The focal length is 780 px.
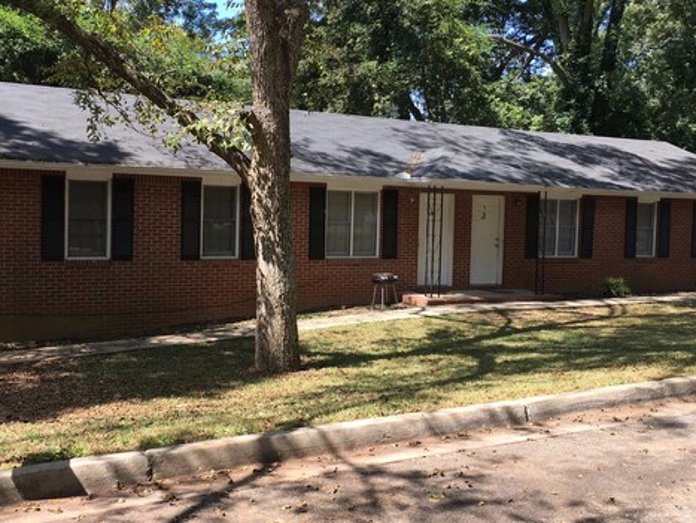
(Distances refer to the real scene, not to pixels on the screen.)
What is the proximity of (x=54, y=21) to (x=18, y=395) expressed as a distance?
3.96 metres

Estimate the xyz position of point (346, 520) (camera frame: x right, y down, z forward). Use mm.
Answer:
(-10, 1544, 4627)

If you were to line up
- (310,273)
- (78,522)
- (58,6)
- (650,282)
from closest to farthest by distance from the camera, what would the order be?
(78,522)
(58,6)
(310,273)
(650,282)

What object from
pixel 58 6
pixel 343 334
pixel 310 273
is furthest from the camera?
pixel 310 273

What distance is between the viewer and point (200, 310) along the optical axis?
44.7ft

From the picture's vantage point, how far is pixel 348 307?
15.2 meters

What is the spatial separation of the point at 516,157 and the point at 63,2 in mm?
11845

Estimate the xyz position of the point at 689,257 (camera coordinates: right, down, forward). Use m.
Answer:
(8.37, -0.11, 19.44)

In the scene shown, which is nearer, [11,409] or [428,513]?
[428,513]

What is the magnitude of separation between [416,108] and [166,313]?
1930 cm

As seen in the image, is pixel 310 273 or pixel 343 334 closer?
pixel 343 334

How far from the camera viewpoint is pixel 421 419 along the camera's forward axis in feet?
21.7

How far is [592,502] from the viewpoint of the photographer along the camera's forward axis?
16.3 feet

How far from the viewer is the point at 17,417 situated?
686cm

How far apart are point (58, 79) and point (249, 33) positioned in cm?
286

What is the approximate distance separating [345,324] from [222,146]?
5398 millimetres

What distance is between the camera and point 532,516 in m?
4.71

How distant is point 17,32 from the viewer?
19603 millimetres

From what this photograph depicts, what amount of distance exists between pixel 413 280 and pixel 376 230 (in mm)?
1376

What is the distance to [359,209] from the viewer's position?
15468mm

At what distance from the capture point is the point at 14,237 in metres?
11.8

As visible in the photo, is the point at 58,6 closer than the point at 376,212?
Yes

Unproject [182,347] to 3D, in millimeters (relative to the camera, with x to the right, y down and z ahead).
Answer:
(-2360, 1232, 11001)
